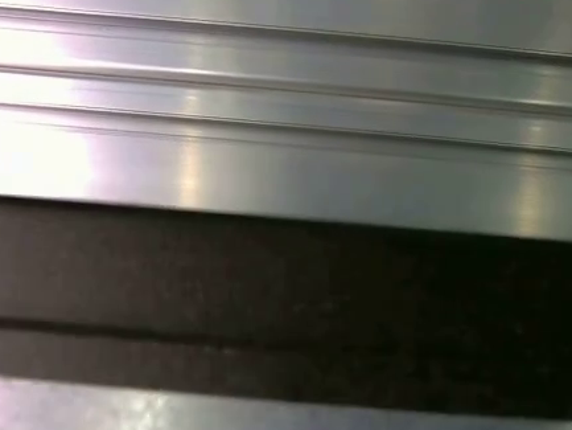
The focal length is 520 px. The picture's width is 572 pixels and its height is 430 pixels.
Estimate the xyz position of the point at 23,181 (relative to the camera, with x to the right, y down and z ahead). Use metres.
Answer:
(-0.103, -0.013, 0.215)

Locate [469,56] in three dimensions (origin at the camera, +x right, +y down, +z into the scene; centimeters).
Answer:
(7.4, -6.4, 20.8)

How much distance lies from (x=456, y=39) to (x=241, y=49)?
8.6cm

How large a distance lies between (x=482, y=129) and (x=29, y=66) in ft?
0.595

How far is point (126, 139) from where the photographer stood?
0.703 ft

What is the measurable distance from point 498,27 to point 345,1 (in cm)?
6.2

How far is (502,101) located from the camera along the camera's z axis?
203 mm

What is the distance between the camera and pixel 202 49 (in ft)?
0.706

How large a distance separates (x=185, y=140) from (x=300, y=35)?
0.205 feet

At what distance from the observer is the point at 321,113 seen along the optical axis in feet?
0.684

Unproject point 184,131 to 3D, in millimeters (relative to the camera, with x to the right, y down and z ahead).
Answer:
(-40, -33, 213)

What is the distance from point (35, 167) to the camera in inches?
8.47

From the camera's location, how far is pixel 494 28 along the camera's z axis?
0.207 m

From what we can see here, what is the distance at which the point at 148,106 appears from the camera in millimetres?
213

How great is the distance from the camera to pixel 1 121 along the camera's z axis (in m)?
0.218

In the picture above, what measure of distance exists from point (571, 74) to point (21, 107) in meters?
0.220

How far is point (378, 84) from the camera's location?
20.8 cm

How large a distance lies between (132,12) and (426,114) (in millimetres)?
124
